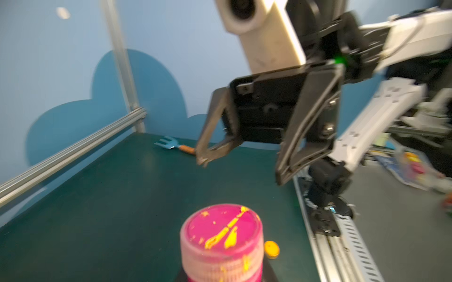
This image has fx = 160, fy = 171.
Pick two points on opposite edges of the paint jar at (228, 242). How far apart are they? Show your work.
Real span: about 3.4 cm
Opposite edges: (180, 242), (263, 242)
Apparent span = 263 - 180 = 83 px
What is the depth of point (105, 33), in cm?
53.9
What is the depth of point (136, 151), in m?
0.60
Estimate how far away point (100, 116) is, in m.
0.57
